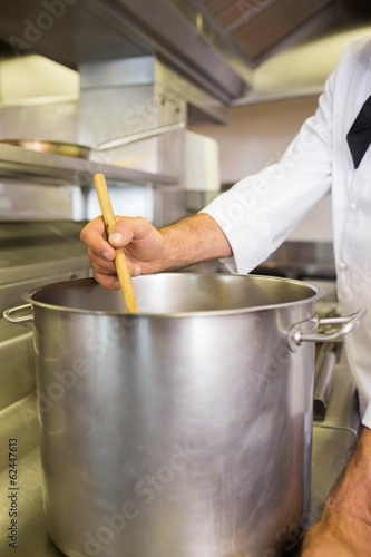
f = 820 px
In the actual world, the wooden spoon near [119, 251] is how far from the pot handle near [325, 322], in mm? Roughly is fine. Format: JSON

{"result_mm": 321}

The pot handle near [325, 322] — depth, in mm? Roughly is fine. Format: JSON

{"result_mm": 1061}

